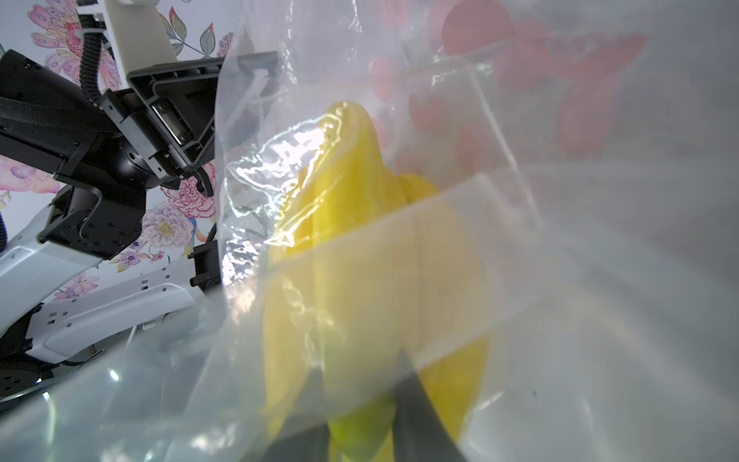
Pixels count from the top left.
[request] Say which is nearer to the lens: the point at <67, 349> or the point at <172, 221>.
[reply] The point at <67, 349>
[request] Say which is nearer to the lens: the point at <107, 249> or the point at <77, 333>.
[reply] The point at <107, 249>
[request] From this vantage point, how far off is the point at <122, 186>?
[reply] 23.0 cm
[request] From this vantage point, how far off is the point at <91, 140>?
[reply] 20.0 cm
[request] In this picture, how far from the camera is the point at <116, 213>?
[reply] 23.0 cm
